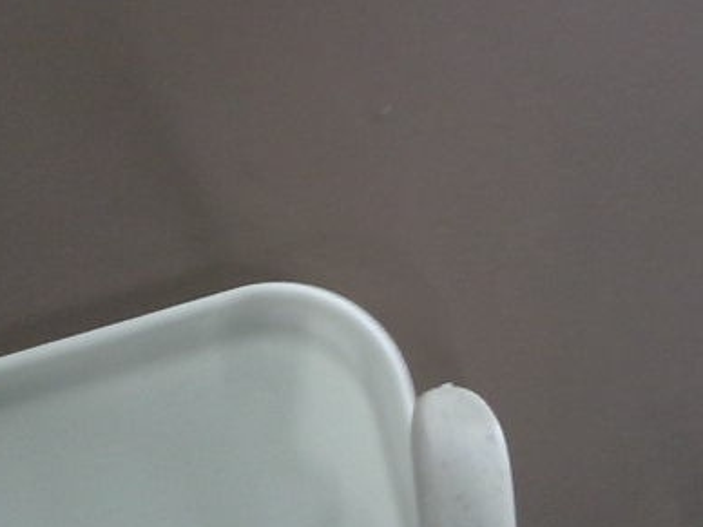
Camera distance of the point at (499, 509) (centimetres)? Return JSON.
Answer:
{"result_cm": 15.0}
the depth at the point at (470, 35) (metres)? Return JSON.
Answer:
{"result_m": 0.229}
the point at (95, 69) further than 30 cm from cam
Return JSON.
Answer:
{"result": false}
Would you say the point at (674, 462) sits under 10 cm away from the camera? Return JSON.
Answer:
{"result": false}
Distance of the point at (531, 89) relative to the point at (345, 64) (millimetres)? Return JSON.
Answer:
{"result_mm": 52}
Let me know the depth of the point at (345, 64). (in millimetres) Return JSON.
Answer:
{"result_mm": 228}
